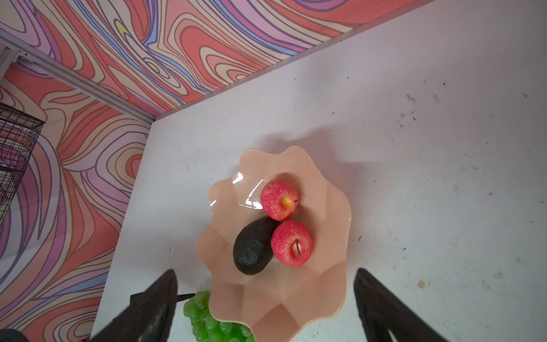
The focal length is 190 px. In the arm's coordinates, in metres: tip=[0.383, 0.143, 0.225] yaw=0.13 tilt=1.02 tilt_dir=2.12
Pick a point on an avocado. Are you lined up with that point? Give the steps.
Avocado: pixel (252, 247)
Going straight down, the gripper lands at: (339, 268)
Offset right in the picture ≈ -0.118 m
Offset up in the picture ≈ 0.025 m
Picture right, in the arm's axes = (cos(yaw), sin(yaw)) = (cos(0.13), sin(0.13)) = (0.992, 0.130)
Picture up, in the arm's axes = (-sin(yaw), cos(yaw)) = (-0.130, 0.992)
Move = offset right · picture right + offset up · picture up = -0.118 · (0.992, 0.130) + 0.025 · (-0.130, 0.992) = (-0.120, 0.009) m
Target = tip + move = (0.383, 0.143) + (-0.120, 0.009) = (0.263, 0.152) m
Length of the move = √((-0.120)² + 0.009²) = 0.120 m
Lined up (within 0.02 m)? 0.120 ≥ 0.02, so no
